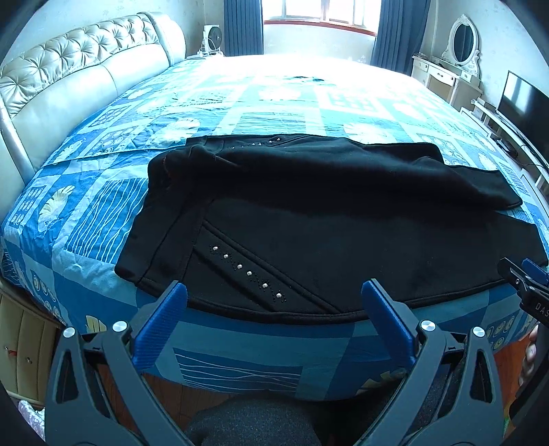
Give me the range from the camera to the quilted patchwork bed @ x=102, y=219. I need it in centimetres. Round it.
roughly 25 centimetres
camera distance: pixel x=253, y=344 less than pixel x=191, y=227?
yes
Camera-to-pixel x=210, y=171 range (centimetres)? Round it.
roughly 26 centimetres
